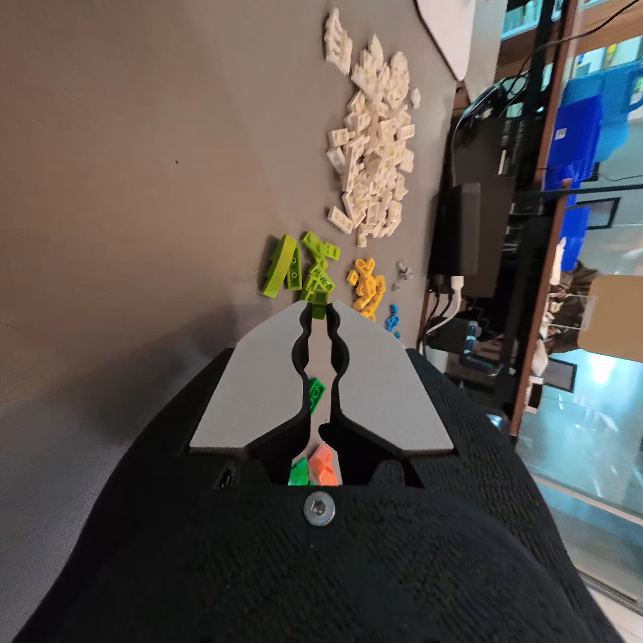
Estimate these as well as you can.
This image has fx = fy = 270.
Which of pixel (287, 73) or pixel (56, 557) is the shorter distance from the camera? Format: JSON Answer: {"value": "pixel (56, 557)"}
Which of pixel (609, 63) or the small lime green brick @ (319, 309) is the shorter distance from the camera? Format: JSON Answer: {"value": "small lime green brick @ (319, 309)"}
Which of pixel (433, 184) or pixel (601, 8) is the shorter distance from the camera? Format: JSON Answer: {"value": "pixel (433, 184)"}
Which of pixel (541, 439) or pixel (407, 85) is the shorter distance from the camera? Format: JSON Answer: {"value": "pixel (407, 85)"}
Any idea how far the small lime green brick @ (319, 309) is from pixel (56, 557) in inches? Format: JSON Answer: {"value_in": 5.2}
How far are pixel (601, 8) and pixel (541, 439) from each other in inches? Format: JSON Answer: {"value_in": 144.4}
